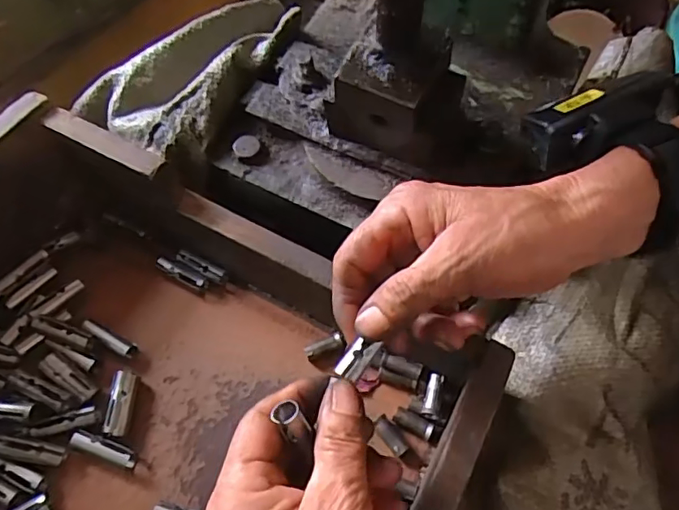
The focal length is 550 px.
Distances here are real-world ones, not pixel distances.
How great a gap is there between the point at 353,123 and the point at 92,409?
0.764 ft

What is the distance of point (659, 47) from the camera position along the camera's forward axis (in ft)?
1.366

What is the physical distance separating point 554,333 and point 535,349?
0.016 metres

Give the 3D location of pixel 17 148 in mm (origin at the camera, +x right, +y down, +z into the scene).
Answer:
(-198, -66, 339)

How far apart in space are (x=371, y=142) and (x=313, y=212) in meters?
0.061

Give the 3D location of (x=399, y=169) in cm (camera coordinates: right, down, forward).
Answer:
(3.9, -5.6, 35.7)

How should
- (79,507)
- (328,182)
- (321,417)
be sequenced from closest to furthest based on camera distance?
1. (321,417)
2. (79,507)
3. (328,182)

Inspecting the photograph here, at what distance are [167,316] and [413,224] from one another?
0.623 ft

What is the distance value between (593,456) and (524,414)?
0.044 m

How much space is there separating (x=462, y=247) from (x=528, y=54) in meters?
0.235

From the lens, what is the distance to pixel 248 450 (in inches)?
8.94

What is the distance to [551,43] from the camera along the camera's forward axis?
0.404 m

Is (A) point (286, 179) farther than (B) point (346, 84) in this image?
Yes

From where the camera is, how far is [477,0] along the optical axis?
1.264ft

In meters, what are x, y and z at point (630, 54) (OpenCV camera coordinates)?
(0.228, -0.157, 0.430)

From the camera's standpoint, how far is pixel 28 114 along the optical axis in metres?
0.337

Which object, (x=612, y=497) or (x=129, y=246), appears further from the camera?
(x=129, y=246)

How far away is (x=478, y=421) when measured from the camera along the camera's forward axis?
27.9cm

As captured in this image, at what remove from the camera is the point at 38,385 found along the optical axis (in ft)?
1.050

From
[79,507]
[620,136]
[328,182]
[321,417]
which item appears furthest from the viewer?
[328,182]

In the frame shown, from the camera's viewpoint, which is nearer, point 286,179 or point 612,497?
point 612,497

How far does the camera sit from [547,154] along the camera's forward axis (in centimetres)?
29.6

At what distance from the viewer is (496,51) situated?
0.412m
